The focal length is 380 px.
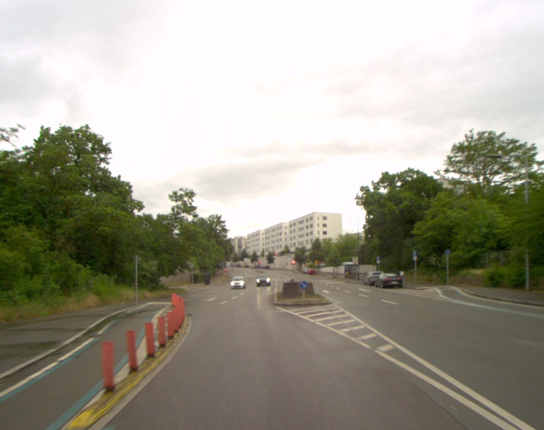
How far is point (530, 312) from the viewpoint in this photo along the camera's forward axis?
538 inches

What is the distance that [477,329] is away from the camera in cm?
1002

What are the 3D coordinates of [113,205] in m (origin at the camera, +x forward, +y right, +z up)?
(27.62, -11.34, 0.50)

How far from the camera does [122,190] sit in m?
34.3

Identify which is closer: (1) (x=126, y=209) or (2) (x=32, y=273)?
(2) (x=32, y=273)

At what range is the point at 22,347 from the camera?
28.9ft

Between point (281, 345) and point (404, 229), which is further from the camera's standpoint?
point (404, 229)

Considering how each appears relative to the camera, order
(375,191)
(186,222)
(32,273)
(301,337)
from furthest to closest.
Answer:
(375,191) → (186,222) → (32,273) → (301,337)

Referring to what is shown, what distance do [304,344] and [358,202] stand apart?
1990 inches

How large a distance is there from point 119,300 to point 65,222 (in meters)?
8.44

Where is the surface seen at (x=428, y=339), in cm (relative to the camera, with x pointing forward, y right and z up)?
(873, 381, -302)

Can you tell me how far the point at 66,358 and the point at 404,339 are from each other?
7731 millimetres

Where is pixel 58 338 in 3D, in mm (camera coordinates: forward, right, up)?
(10127, -5932, -3436)

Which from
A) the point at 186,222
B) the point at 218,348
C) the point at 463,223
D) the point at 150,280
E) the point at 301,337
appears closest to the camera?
the point at 218,348

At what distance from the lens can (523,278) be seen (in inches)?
907

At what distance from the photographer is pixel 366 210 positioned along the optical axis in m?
51.4

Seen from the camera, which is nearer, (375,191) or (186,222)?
(186,222)

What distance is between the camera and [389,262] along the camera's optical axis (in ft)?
193

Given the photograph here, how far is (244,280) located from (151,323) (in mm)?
34976

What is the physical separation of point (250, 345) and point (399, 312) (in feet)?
27.2

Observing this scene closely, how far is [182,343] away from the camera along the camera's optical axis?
10125 mm

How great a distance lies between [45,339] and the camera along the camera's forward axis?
9945mm

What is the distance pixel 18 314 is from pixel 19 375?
9.50 metres
